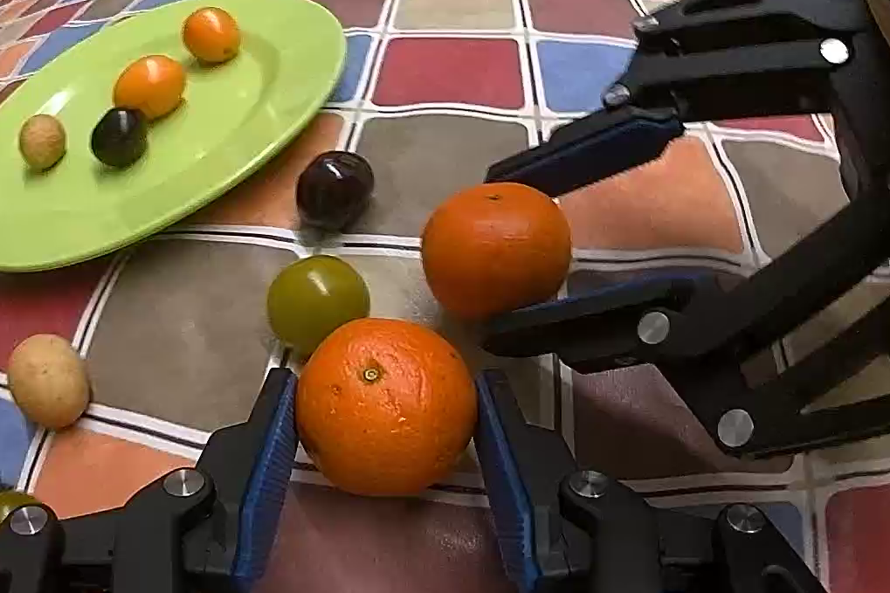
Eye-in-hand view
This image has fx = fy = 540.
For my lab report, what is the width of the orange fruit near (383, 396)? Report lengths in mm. 38 millimetres
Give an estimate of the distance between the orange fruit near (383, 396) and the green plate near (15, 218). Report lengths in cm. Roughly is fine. 19 centimetres
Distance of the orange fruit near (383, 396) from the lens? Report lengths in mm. 102 millimetres
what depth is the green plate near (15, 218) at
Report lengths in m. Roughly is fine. 0.20 metres
